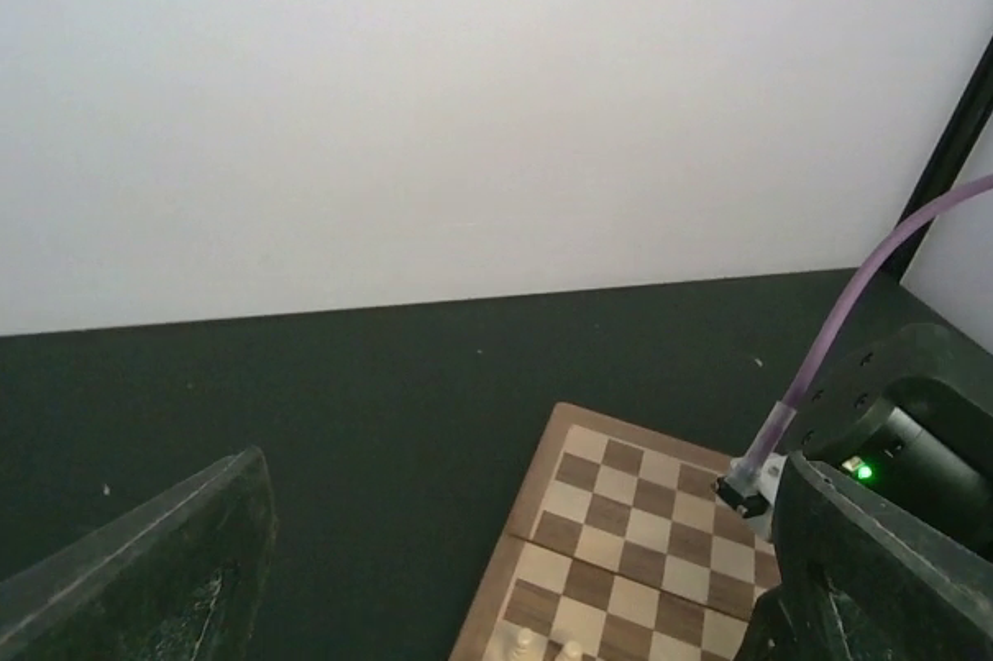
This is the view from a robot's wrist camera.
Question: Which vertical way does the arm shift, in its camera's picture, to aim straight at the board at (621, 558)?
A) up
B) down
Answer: B) down

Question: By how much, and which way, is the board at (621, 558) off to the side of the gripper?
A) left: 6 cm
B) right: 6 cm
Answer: B) right: 6 cm

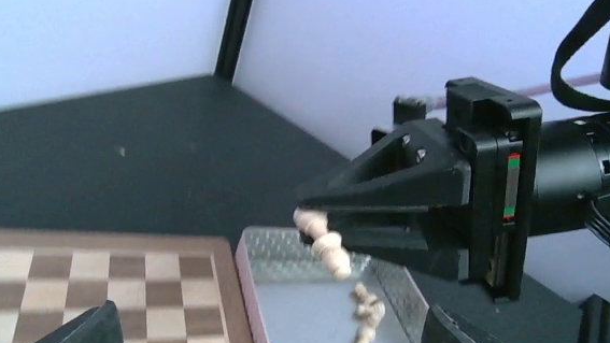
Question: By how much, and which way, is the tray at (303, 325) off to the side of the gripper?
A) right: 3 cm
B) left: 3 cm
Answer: A) right: 3 cm

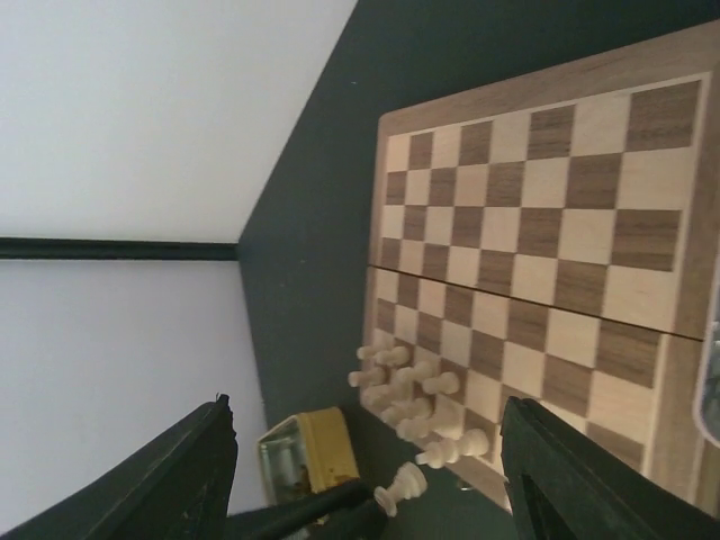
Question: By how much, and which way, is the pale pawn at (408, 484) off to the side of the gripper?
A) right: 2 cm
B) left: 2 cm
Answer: A) right: 2 cm

